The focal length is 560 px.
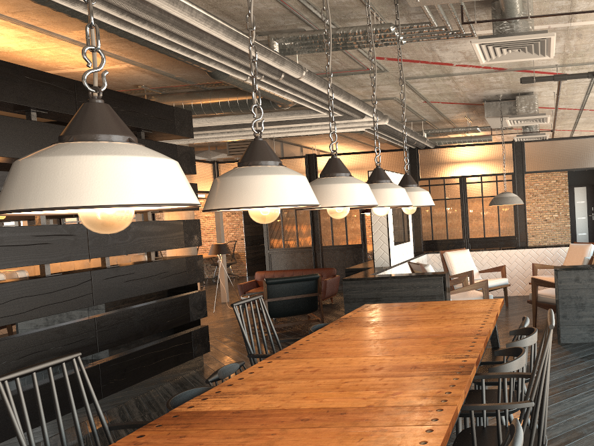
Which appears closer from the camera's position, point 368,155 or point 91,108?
point 91,108

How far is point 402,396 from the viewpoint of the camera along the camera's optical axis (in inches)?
86.3

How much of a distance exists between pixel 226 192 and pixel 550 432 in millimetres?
2784

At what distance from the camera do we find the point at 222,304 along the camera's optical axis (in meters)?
11.7

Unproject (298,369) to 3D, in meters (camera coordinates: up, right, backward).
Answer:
(-0.71, 0.01, -2.84)

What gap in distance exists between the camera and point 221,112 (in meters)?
6.87

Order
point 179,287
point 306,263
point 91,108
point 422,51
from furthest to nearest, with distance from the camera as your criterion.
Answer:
point 306,263, point 179,287, point 422,51, point 91,108

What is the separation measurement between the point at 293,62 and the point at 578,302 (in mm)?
3672

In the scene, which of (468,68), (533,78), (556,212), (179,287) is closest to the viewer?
(533,78)

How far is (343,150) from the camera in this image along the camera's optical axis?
44.9ft

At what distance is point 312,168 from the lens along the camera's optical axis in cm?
1113

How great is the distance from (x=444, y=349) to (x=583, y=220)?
14800mm

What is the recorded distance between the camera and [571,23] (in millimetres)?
4428

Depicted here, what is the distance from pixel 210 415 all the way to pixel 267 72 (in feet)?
10.4

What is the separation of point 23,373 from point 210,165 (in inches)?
375

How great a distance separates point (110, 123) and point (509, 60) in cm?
375

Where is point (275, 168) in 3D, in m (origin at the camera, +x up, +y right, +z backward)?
(0.17, -0.06, -1.89)

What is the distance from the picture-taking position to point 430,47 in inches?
209

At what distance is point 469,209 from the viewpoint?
35.8 ft

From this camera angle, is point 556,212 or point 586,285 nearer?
point 586,285

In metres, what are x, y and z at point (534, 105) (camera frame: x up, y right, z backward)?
(1.63, 3.13, -7.12)

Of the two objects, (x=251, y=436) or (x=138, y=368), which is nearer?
(x=251, y=436)

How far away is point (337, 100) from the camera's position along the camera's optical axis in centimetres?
616
